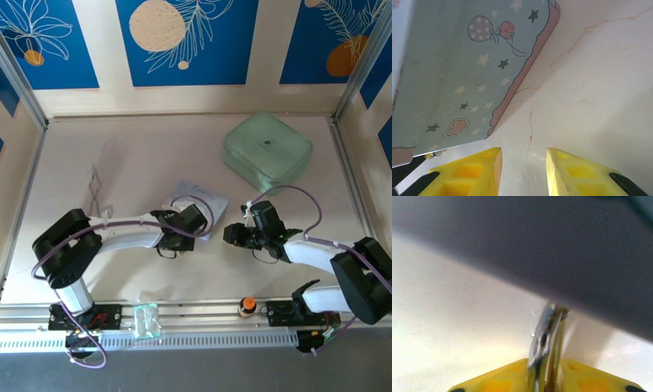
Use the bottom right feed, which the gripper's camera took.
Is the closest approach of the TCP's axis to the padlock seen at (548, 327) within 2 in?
Yep.
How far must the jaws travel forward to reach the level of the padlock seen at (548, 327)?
Approximately 1.0 cm.
